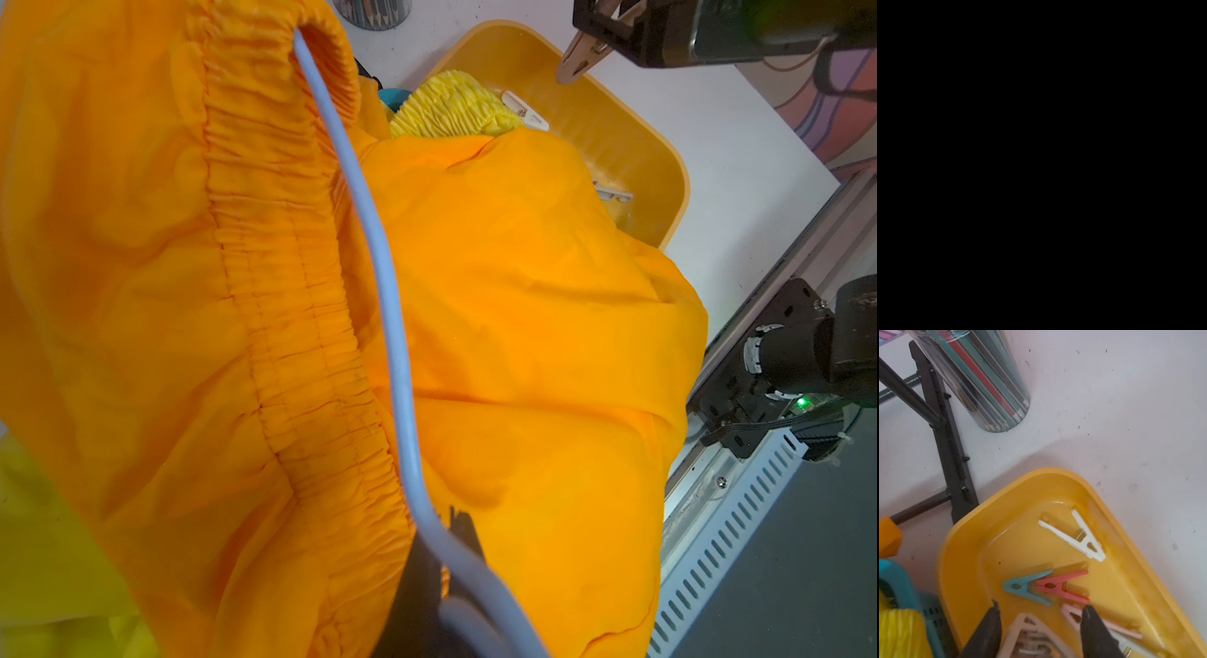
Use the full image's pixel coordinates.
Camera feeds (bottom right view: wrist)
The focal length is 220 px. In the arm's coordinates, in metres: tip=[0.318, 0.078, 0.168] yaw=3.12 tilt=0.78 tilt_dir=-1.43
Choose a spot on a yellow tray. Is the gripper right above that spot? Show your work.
Yellow tray: pixel (1126, 558)
Spot straight below the gripper: (1066, 587)
Gap right in the image ≈ 0.060 m
Gap up in the image ≈ 0.027 m
Image right, in the arm's axes = (cos(yaw), sin(yaw)) = (cos(3.12), sin(3.12)) = (-1.000, 0.022)
Image up, in the arm's axes = (-sin(yaw), cos(yaw)) = (-0.022, -1.000)
Move = gap right × image right + gap up × image up = 0.060 × (-1.000, 0.022) + 0.027 × (-0.022, -1.000) = (-0.061, -0.026) m
Target = tip + move = (0.318, 0.078) + (-0.061, -0.026) = (0.257, 0.052) m
Distance to move = √((-0.061)² + (-0.026)²) = 0.066 m
Lined up (within 0.02 m)? 0.066 ≥ 0.02, so no
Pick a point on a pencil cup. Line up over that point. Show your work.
Pencil cup: pixel (976, 362)
Spot straight below the gripper: (1066, 587)
Gap right in the image ≈ -0.072 m
Gap up in the image ≈ 0.187 m
Image right, in the arm's axes = (cos(yaw), sin(yaw)) = (cos(3.12), sin(3.12)) = (-1.000, 0.022)
Image up, in the arm's axes = (-sin(yaw), cos(yaw)) = (-0.022, -1.000)
Move = gap right × image right + gap up × image up = -0.072 × (-1.000, 0.022) + 0.187 × (-0.022, -1.000) = (0.068, -0.189) m
Target = tip + move = (0.318, 0.078) + (0.068, -0.189) = (0.386, -0.111) m
Distance to move = √(0.068² + (-0.189)²) = 0.201 m
Already lined up (within 0.02 m)? 0.201 ≥ 0.02, so no
